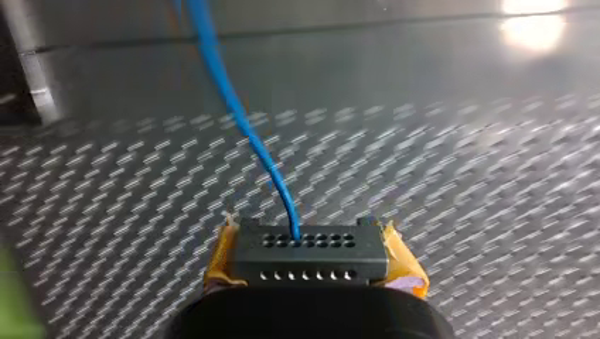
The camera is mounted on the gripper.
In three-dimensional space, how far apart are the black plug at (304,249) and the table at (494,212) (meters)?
approx. 0.233 meters
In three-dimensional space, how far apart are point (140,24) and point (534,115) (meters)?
approx. 0.259 meters
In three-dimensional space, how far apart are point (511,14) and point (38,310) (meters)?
approx. 0.435 meters
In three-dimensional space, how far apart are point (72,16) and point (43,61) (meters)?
approx. 0.040 meters
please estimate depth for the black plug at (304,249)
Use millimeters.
approx. 115 millimeters
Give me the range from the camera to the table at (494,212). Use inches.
approx. 12.0 inches
